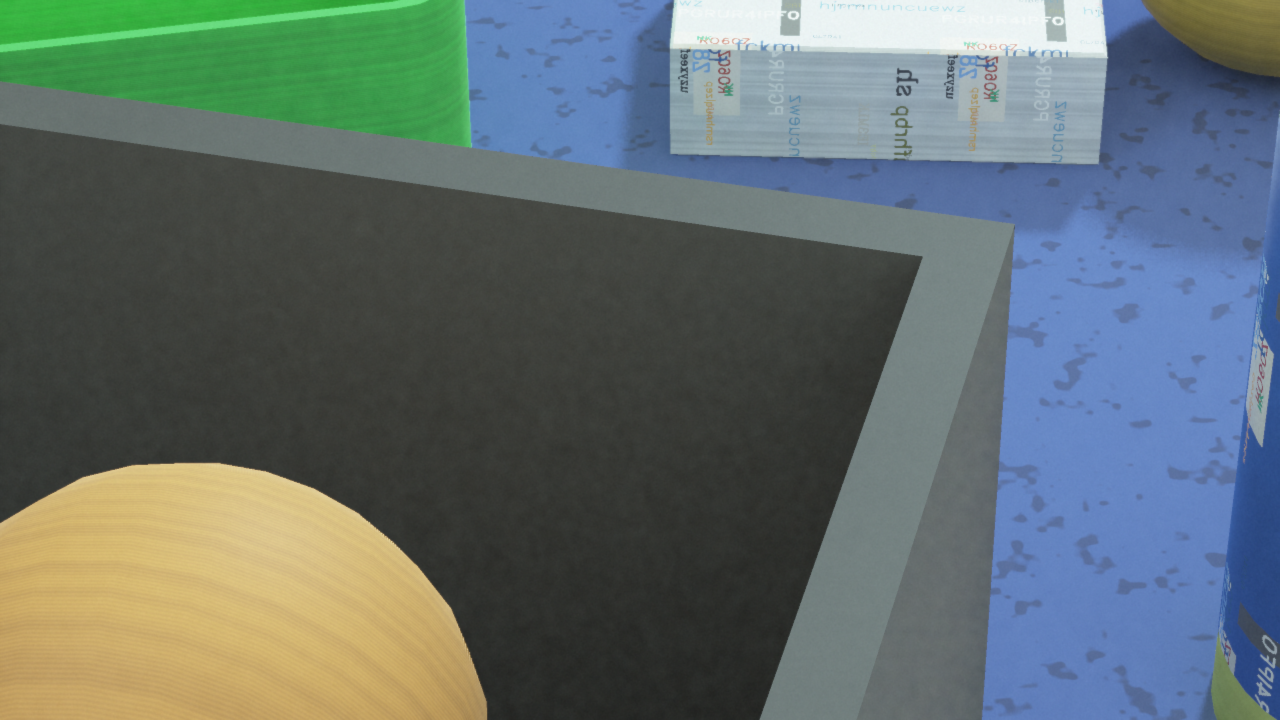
If I'm looking through this camera, how far away is the spot at pixel (489, 260)? 535 millimetres
I need to know which of the spot at pixel (445, 613) and the spot at pixel (1255, 106) is farther from the camera. the spot at pixel (1255, 106)
what is distance of the spot at pixel (1006, 423) to the camera 676 millimetres
Between the spot at pixel (1255, 106) and the spot at pixel (683, 8), how far is it? 131 millimetres
Give the depth of the spot at pixel (683, 8) relative to the camera. 748 millimetres
Work out how far the spot at pixel (226, 102) is from the spot at pixel (1006, 423). 167 millimetres
